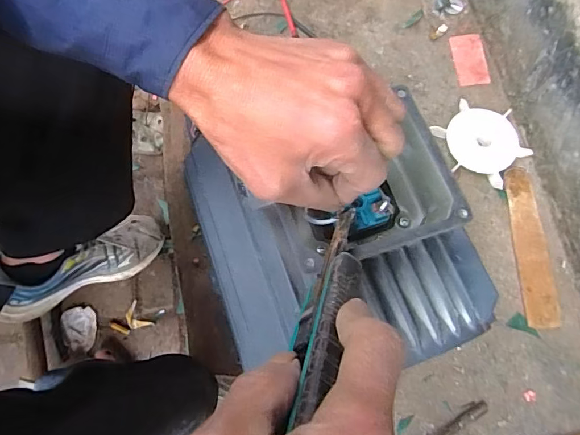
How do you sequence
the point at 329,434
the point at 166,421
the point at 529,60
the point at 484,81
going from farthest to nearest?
1. the point at 484,81
2. the point at 529,60
3. the point at 166,421
4. the point at 329,434

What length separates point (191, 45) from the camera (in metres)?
0.221

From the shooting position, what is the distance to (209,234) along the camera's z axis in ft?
1.286

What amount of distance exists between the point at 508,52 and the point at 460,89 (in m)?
0.079

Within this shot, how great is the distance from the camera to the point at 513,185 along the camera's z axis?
0.618 metres

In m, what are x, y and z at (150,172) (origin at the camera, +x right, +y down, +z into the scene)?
(-0.261, -0.084, 0.806)

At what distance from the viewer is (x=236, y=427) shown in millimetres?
145

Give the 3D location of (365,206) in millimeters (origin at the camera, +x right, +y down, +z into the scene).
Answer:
(55, -8, 311)

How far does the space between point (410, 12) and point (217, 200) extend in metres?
0.526

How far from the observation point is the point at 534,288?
0.573 m

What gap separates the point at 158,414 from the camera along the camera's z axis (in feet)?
0.944

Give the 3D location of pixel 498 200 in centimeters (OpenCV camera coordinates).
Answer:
(29.8, -2.5, 61.3)

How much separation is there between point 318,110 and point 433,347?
0.208m

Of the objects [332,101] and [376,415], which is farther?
[332,101]

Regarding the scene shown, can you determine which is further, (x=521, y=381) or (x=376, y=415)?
(x=521, y=381)

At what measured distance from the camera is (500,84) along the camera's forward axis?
66.1 cm

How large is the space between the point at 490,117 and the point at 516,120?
4.6 centimetres

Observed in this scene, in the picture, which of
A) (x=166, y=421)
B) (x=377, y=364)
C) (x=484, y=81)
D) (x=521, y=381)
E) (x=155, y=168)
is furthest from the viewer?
(x=155, y=168)

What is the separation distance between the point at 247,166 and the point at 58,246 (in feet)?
1.495

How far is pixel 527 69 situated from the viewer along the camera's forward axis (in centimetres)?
60.3

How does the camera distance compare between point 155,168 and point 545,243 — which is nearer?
point 545,243

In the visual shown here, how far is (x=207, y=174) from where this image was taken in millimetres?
397

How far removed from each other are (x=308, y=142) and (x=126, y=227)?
586mm
